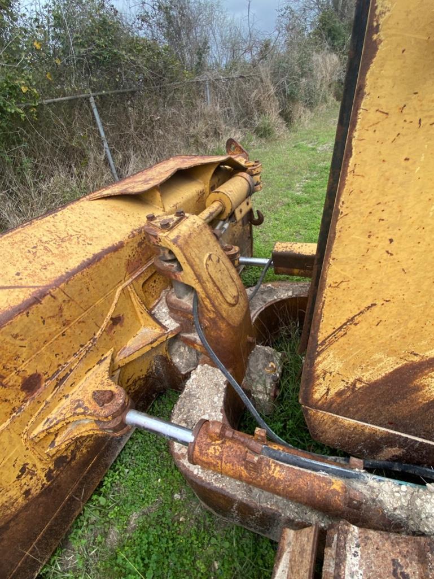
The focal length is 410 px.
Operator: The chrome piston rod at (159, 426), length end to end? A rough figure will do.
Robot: Around 0.3 m, longest side.
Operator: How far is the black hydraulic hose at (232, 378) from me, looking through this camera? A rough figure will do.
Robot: It's 1.7 m away.
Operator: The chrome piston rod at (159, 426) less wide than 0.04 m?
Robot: nope
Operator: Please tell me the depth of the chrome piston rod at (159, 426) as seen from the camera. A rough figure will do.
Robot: Maybe 1.6 m.
